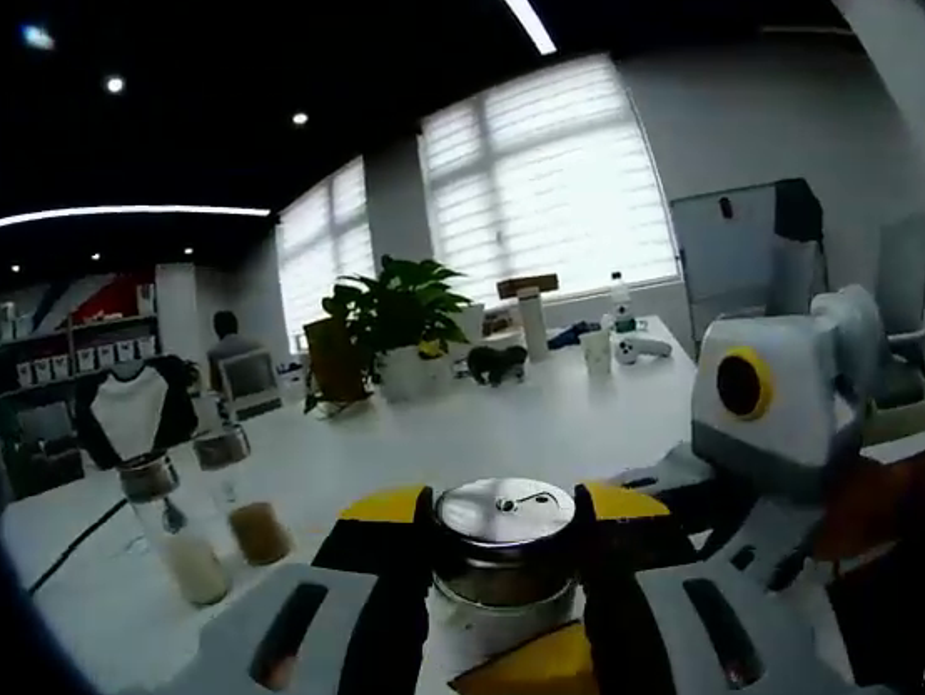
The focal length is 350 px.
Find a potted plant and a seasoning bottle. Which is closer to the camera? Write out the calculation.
Potted plant: at (398, 311), depth ~ 82.6 cm
Seasoning bottle: at (222, 451), depth ~ 20.0 cm
Comparison: 20.0 < 82.6
Closer: seasoning bottle
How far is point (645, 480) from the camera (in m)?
0.138
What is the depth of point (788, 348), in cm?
8.8
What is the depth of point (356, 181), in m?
2.929
